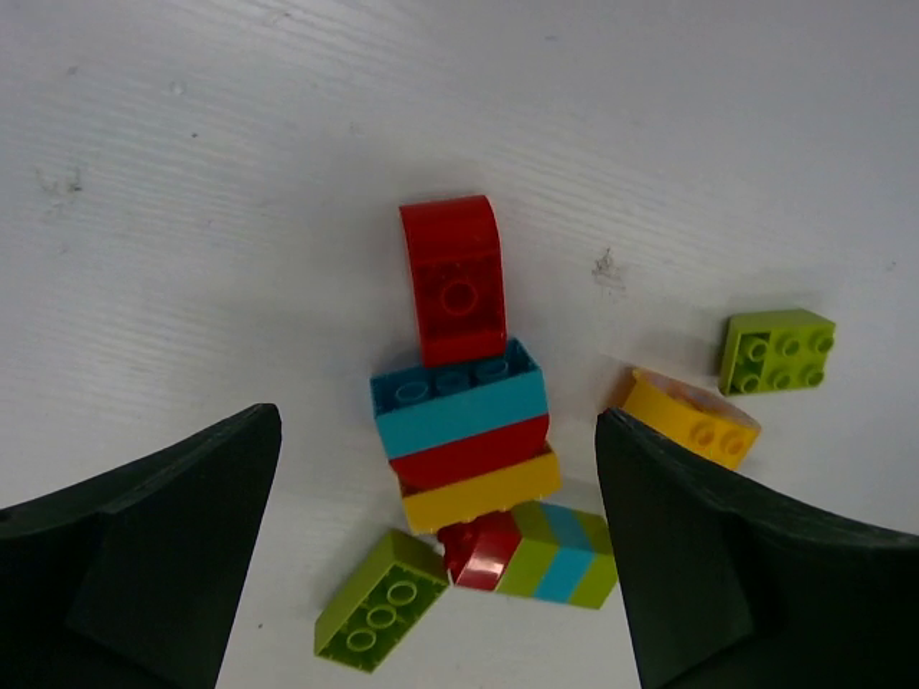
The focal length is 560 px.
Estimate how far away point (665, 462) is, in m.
0.102
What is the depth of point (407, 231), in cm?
18.7
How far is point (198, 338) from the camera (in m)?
0.205
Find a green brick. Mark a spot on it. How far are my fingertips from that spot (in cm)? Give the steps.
Where the fingertips would meet: pixel (433, 417), depth ≈ 14.9 cm
Green brick: pixel (399, 580), depth ≈ 24.4 cm
Ahead = object depth − fingertip depth = 24.4 − 14.9 = 9.5 cm
Right of the fingertips ≈ -1.8 cm
Down from the fingertips ≈ 8.2 cm
Straight-line distance = √(ahead² + right² + down²) = √(9.5² + (-1.8)² + 8.2²) = 12.7 cm
